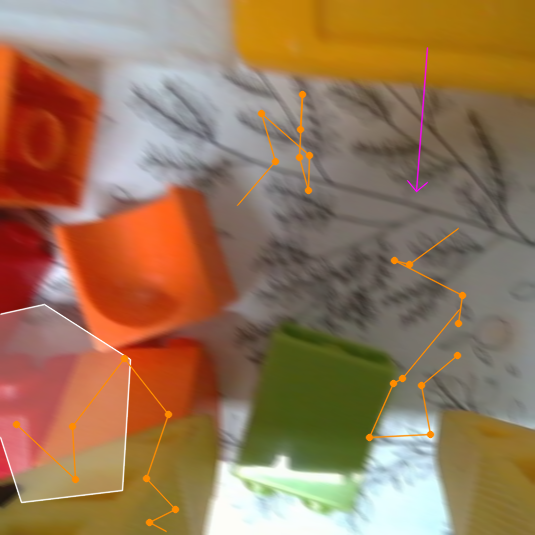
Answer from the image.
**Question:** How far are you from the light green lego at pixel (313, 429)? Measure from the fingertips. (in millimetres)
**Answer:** 12 mm in a straight line.

